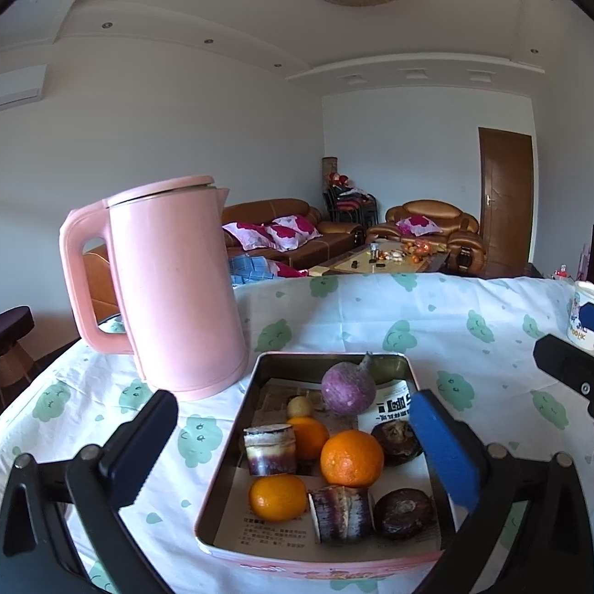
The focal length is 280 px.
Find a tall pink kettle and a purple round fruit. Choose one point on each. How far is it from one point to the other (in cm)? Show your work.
Tall pink kettle: pixel (162, 230), depth ≈ 22.6 cm
Purple round fruit: pixel (347, 384), depth ≈ 23.5 cm
Gap in the image plane ≈ 21.5 cm
Depth gap = 23.5 - 22.6 = 0.9 cm
Straight-line distance = √(gap in the image plane² + depth gap²) = √(21.5² + 0.9²) = 21.5 cm
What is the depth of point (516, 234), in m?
3.059
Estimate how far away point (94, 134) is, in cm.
151.5
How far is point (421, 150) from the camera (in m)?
3.380
